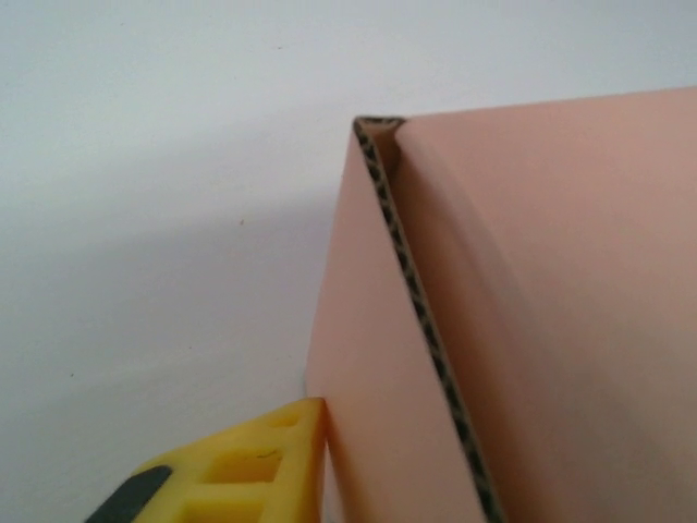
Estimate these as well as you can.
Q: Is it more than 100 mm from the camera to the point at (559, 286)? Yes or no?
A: no
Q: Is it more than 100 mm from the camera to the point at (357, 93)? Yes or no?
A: yes
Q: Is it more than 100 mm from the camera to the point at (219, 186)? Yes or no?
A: yes
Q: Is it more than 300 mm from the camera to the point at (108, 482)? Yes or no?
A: no
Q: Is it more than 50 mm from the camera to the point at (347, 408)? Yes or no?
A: yes
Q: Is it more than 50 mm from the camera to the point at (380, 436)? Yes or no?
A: yes
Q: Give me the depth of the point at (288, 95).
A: approx. 209 mm
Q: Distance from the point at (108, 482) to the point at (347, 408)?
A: approx. 74 mm
